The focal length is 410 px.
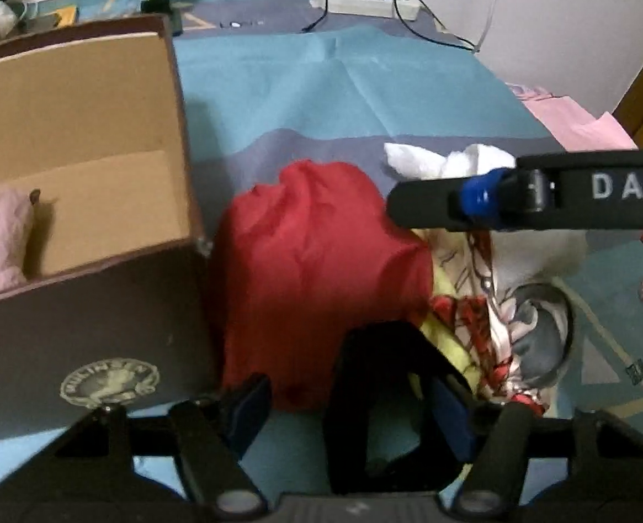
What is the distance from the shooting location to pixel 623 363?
0.775 feet

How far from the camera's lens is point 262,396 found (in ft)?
0.404

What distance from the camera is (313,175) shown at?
196 mm

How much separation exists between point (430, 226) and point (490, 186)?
31mm

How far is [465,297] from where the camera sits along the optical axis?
188mm

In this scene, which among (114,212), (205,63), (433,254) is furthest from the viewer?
(205,63)

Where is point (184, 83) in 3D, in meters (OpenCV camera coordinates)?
(-0.132, -0.167, 0.346)

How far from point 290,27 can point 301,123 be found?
234mm

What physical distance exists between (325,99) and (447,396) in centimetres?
31.6

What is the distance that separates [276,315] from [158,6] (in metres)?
0.500

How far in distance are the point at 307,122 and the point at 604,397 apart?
31.1 cm

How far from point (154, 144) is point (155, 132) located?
12mm

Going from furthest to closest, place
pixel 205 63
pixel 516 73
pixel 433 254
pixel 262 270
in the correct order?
1. pixel 516 73
2. pixel 205 63
3. pixel 433 254
4. pixel 262 270

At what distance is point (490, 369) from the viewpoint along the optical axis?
0.173 meters

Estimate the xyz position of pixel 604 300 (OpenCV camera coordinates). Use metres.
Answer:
(0.224, 0.029, 0.270)

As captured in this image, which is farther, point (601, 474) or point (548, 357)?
point (548, 357)

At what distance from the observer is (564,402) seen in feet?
0.692

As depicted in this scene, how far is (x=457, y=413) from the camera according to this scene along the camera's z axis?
101mm

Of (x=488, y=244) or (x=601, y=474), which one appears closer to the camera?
(x=601, y=474)

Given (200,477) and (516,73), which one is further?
(516,73)

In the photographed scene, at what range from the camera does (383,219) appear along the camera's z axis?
0.181 meters

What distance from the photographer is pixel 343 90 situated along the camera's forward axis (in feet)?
1.239

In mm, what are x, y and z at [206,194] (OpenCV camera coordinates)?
(-77, -44, 263)
